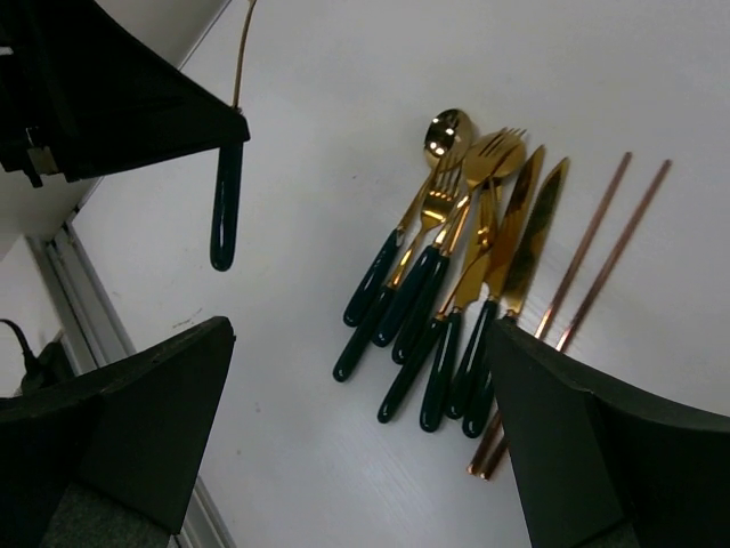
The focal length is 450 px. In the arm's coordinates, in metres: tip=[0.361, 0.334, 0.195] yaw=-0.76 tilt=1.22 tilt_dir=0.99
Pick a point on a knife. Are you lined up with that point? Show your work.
Knife: at (510, 228)
Where the gripper would land if lowered straight down: (482, 370)
Gap right in the picture ≈ 0.025 m
Gap up in the picture ≈ 0.096 m
Picture right, in the arm's axes = (cos(yaw), sin(yaw)) = (cos(-0.76), sin(-0.76)) = (0.725, -0.689)
Picture up, in the arm's axes = (-sin(yaw), cos(yaw)) = (0.689, 0.725)
Move = gap right × picture right + gap up × picture up = 0.025 × (0.725, -0.689) + 0.096 × (0.689, 0.725) = (0.084, 0.052) m
New position = tip + move = (0.361, 0.334) + (0.084, 0.052) = (0.445, 0.386) m
Distance to move = √(0.084² + 0.052²) = 0.099 m
Lined up (within 0.02 m)? 0.099 ≥ 0.02, so no
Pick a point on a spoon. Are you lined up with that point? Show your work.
Spoon: at (449, 134)
Where the gripper would land if lowered straight down: (482, 370)
Gap right in the picture ≈ -0.008 m
Gap up in the picture ≈ 0.170 m
Picture right, in the arm's axes = (cos(yaw), sin(yaw)) = (cos(-0.76), sin(-0.76)) = (0.725, -0.689)
Picture up, in the arm's axes = (-sin(yaw), cos(yaw)) = (0.689, 0.725)
Move = gap right × picture right + gap up × picture up = -0.008 × (0.725, -0.689) + 0.170 × (0.689, 0.725) = (0.111, 0.129) m
New position = tip + move = (0.361, 0.334) + (0.111, 0.129) = (0.472, 0.463) m
Distance to move = √(0.111² + 0.129²) = 0.170 m
Lined up (within 0.02 m)? 0.170 ≥ 0.02, so no
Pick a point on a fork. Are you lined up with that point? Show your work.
Fork: at (439, 200)
Where the gripper would land if lowered straight down: (482, 370)
Gap right in the picture ≈ -0.024 m
Gap up in the picture ≈ 0.127 m
Picture right, in the arm's axes = (cos(yaw), sin(yaw)) = (cos(-0.76), sin(-0.76)) = (0.725, -0.689)
Picture up, in the arm's axes = (-sin(yaw), cos(yaw)) = (0.689, 0.725)
Move = gap right × picture right + gap up × picture up = -0.024 × (0.725, -0.689) + 0.127 × (0.689, 0.725) = (0.070, 0.109) m
New position = tip + move = (0.361, 0.334) + (0.070, 0.109) = (0.431, 0.443) m
Distance to move = √(0.070² + 0.109²) = 0.130 m
Lined up (within 0.02 m)? 0.130 ≥ 0.02, so no
